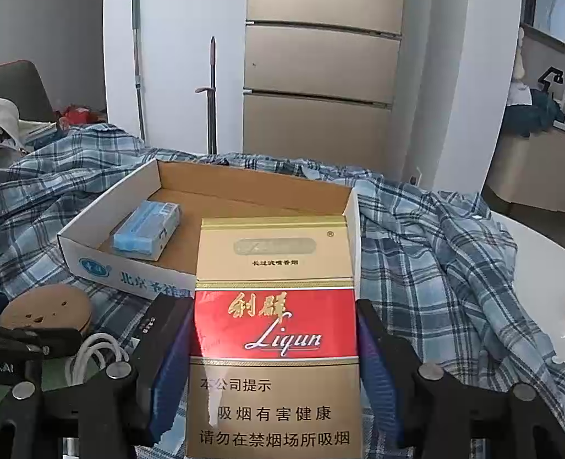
<question>If I'm looking through this camera, how far away is the open cardboard box seen at (x=118, y=269), in meters? A rough figure will do. Just the number.</question>
<answer>0.23</answer>
<question>camera to the spot at (x=65, y=280) distance pls
Answer in meters. A rough figure will do. Just the number.</question>
<answer>0.25</answer>
<question>Depth reading at the spot at (x=442, y=136), in meters? A rough figure will do. Just the number.</question>
<answer>1.21</answer>
